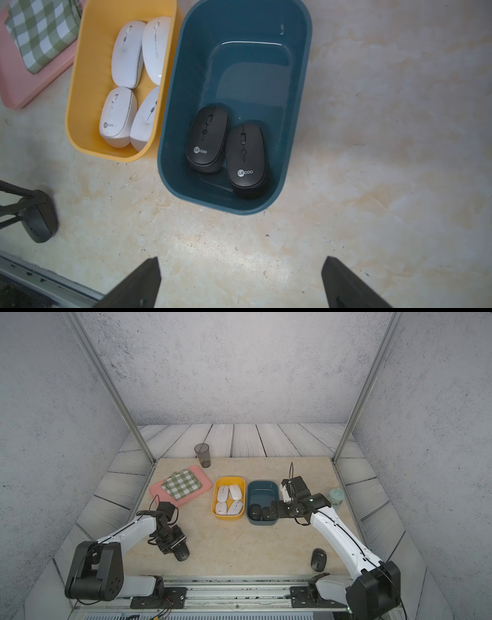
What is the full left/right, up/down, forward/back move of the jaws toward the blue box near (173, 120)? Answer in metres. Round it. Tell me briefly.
The blue box near (173, 120) is 0.09 meters to the left, 0.03 meters up and 0.16 meters forward.
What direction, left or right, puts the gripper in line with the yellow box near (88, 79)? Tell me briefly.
For the yellow box near (88, 79), it's left.
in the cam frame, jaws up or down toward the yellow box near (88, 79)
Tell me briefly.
I'd say up.
